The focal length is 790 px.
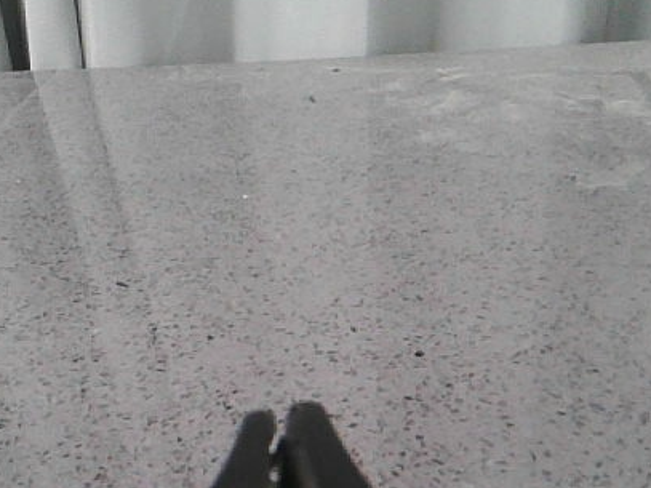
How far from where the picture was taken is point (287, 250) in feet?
1.12

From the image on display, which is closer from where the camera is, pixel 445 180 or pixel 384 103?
pixel 445 180

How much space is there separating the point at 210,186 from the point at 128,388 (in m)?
0.17

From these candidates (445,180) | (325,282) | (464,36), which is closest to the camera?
(325,282)

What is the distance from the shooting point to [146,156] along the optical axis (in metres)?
0.46

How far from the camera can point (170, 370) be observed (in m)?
0.27

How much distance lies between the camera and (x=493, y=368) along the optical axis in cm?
26.4

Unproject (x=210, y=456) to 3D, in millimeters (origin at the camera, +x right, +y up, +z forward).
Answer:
(-34, -62, 228)

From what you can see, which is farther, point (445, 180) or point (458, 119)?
point (458, 119)

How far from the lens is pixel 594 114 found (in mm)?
494

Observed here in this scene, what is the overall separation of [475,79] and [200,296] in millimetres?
340

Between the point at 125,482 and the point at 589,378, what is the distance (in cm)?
14.8

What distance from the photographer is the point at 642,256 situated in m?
0.33

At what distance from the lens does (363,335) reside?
0.927 feet

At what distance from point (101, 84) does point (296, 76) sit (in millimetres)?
149

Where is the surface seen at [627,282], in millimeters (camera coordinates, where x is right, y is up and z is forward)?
(116, -15, 312)

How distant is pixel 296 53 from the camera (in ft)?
2.14

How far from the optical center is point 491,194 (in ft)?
1.28

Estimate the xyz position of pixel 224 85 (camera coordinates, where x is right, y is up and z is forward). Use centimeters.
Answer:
(-7.5, 11.7, 58.1)

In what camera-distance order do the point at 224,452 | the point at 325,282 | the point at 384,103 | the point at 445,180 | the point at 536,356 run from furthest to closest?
the point at 384,103, the point at 445,180, the point at 325,282, the point at 536,356, the point at 224,452

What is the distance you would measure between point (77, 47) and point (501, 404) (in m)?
0.51

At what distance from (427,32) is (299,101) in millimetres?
169

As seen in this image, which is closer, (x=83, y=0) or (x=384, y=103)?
(x=384, y=103)
